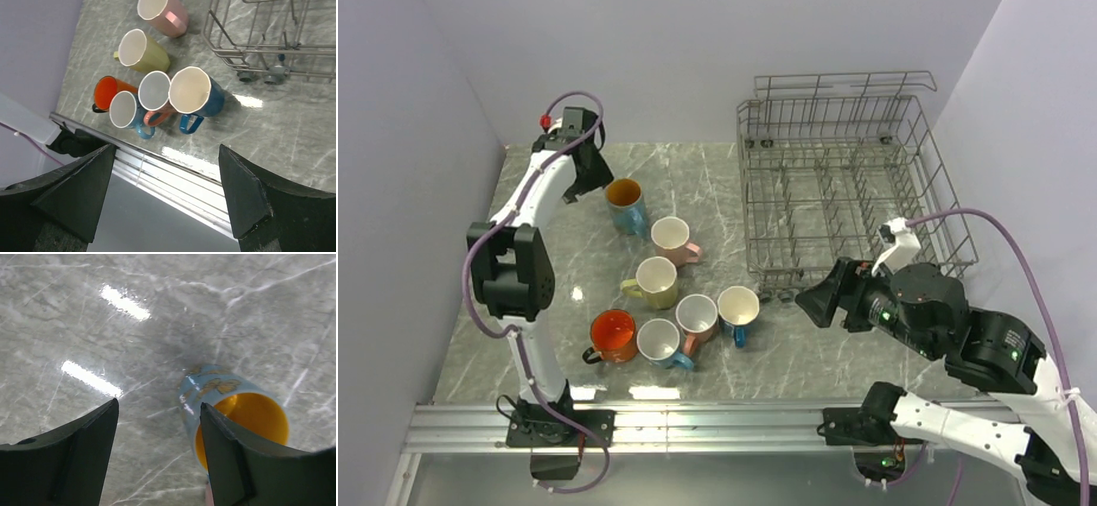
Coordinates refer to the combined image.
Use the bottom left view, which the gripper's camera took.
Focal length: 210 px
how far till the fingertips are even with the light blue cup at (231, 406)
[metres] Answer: 0.062m
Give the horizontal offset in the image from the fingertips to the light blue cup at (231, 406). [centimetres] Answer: right by 8.7cm
